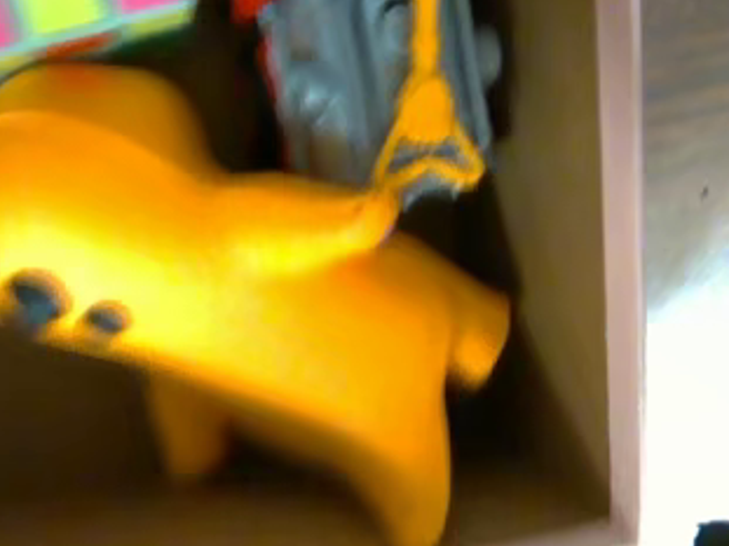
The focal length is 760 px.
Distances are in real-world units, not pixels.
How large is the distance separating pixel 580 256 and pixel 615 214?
1.4cm

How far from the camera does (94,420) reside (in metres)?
0.232

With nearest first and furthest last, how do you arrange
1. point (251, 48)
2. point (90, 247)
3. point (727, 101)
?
point (90, 247), point (251, 48), point (727, 101)

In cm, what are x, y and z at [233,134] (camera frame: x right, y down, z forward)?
(-4.0, -4.2, 23.2)

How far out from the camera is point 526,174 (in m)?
0.193

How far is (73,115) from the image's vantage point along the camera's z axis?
0.169 metres

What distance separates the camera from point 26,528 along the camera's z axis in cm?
20.5

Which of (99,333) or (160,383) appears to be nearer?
(99,333)

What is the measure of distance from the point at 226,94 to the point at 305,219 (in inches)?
3.25

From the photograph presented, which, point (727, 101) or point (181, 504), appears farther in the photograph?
point (727, 101)

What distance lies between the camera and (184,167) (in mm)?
173

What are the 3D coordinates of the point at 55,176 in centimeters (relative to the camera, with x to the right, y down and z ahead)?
(-6.7, -2.1, 16.4)

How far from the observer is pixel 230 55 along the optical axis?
0.753 ft

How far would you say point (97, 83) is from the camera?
176 mm

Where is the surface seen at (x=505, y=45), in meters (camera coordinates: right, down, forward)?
(0.035, -0.057, 0.192)

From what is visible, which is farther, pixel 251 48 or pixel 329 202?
pixel 251 48

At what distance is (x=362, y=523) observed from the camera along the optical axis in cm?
18.5

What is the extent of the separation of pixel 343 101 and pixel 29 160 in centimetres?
7.0

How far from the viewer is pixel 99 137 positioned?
168 millimetres

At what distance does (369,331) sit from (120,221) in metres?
0.061

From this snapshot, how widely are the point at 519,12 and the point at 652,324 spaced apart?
0.136 m

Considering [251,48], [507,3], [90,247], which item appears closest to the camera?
[90,247]

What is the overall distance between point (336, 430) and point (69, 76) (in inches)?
4.05
